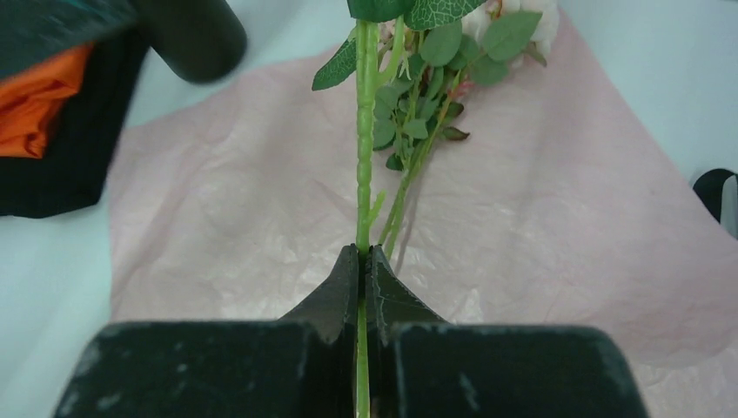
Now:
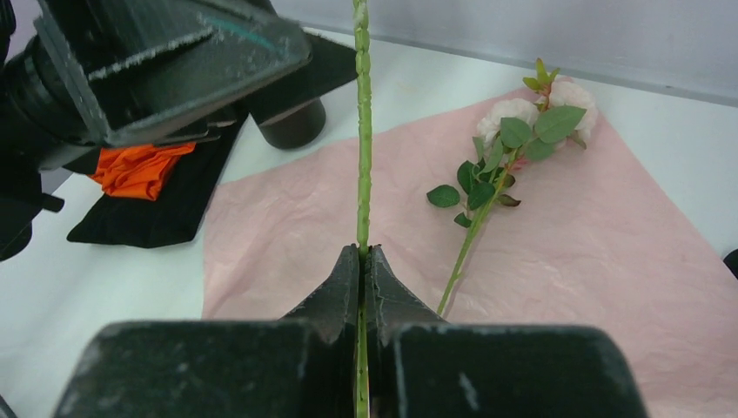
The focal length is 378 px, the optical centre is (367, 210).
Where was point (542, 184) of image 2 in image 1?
[499, 111]
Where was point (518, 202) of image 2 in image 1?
[466, 135]
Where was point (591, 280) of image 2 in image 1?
[550, 223]
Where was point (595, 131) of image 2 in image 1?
[557, 43]
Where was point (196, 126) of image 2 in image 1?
moved
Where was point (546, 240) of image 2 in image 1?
[501, 178]
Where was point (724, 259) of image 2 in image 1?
[694, 187]
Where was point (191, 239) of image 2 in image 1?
[95, 202]
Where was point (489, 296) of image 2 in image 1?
[436, 247]
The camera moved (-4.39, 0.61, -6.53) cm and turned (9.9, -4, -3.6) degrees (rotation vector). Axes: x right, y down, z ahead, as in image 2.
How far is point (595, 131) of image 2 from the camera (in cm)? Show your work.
Match in image 1: (557, 43)
Lens distortion: small
Without the rotation = (557, 43) rotated by (-9.9, 4, 3.6) degrees = (587, 124)
Shift in x = 587 - 595 = -8 px, too small to triangulate
Estimated depth ≈ 45.1 cm
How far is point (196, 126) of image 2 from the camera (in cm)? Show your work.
Match in image 1: it moved, so can't triangulate
Estimated depth ≈ 17.9 cm
